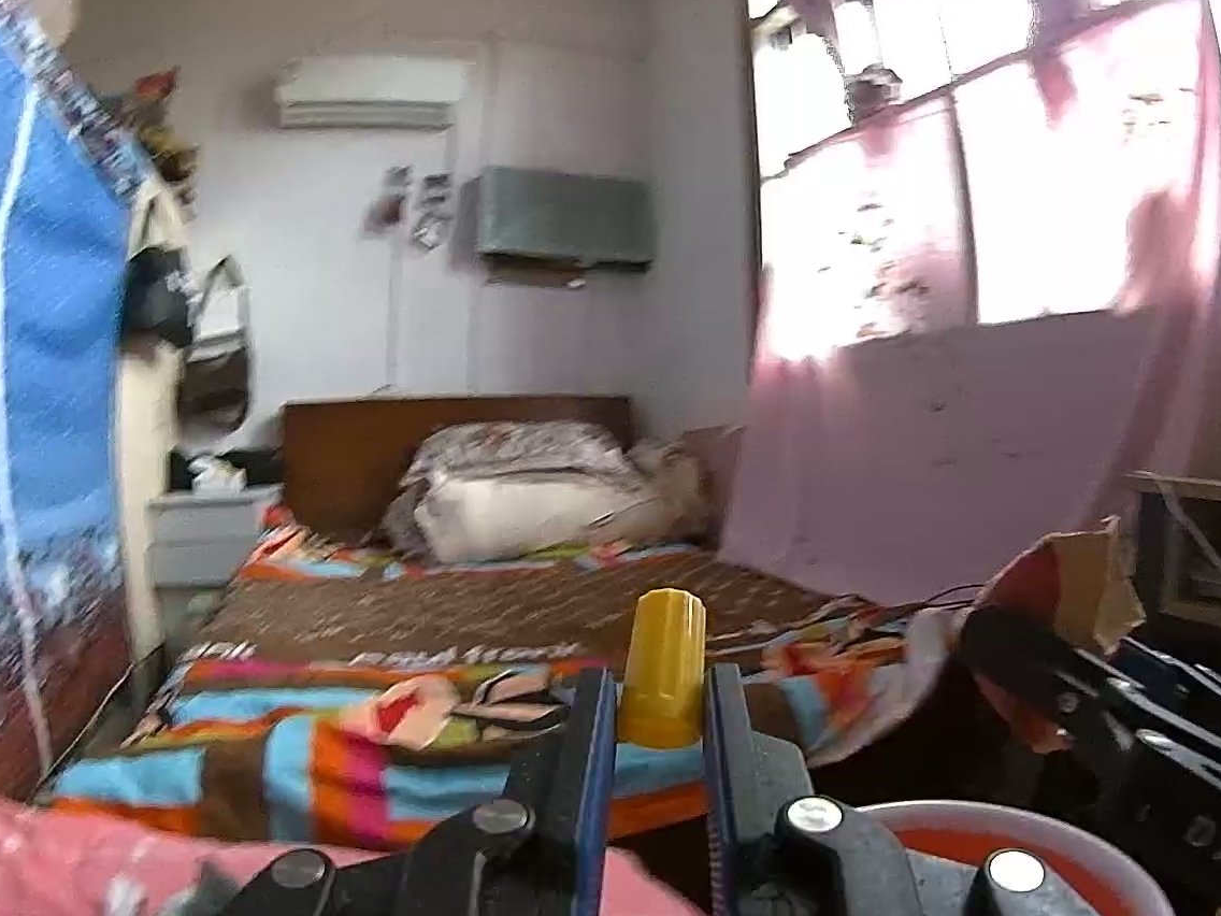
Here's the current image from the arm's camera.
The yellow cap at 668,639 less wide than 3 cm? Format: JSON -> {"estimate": true}
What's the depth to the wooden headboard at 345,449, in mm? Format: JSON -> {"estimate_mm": 2224}
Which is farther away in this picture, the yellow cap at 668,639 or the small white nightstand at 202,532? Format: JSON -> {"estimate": "small white nightstand"}
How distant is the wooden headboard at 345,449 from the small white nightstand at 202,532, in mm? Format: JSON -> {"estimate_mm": 639}
